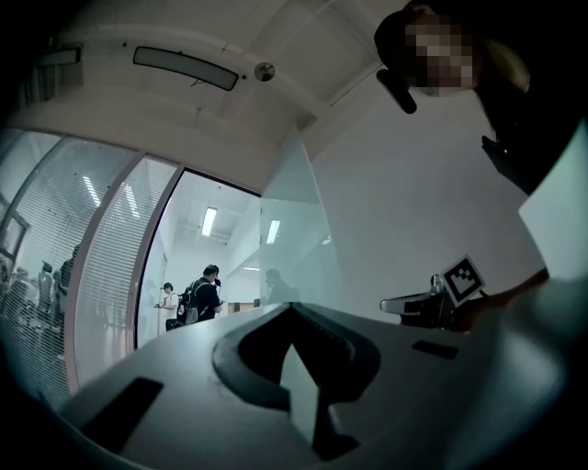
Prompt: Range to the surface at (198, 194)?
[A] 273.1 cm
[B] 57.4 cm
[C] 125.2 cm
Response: [A] 273.1 cm

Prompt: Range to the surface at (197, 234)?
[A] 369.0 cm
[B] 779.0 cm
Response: [A] 369.0 cm

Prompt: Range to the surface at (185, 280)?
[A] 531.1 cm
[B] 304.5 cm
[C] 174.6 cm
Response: [B] 304.5 cm

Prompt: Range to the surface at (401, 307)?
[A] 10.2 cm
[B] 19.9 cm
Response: [B] 19.9 cm

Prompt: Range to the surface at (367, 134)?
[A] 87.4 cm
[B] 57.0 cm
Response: [A] 87.4 cm

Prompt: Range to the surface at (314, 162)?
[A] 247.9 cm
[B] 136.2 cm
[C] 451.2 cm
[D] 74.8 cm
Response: [B] 136.2 cm

